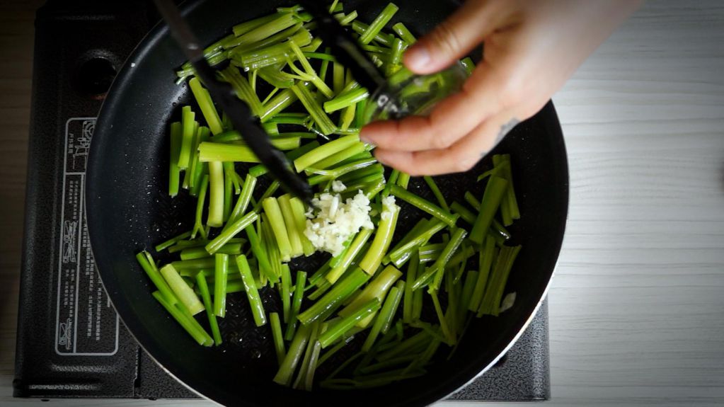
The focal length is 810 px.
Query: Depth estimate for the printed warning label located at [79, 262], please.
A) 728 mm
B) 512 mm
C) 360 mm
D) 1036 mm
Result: B) 512 mm
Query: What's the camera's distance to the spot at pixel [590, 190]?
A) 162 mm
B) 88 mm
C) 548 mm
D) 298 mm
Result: C) 548 mm
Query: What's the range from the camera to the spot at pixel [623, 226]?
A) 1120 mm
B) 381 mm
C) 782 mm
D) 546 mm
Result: D) 546 mm
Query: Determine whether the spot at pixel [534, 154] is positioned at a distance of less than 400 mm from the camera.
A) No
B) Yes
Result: A) No
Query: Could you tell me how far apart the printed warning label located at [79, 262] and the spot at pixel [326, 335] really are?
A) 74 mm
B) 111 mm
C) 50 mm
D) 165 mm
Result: D) 165 mm
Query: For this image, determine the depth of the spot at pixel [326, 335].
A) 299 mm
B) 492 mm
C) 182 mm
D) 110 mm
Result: B) 492 mm
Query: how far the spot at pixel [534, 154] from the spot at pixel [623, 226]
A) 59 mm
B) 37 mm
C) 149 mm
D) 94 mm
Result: D) 94 mm
